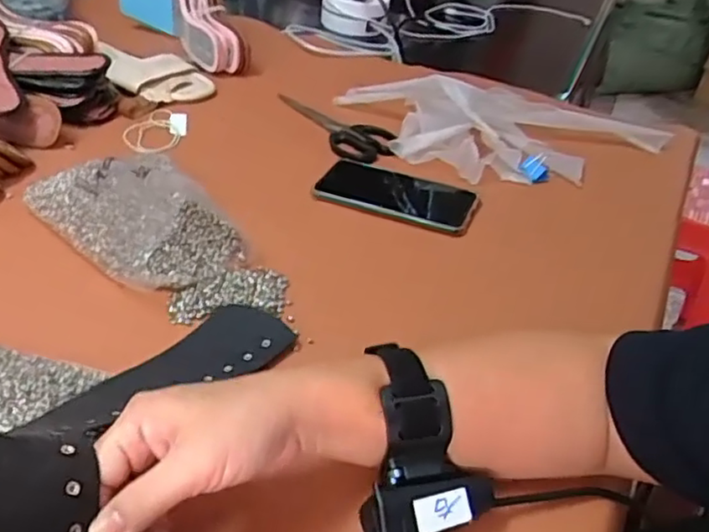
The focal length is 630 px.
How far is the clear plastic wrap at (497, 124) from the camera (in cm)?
68.9
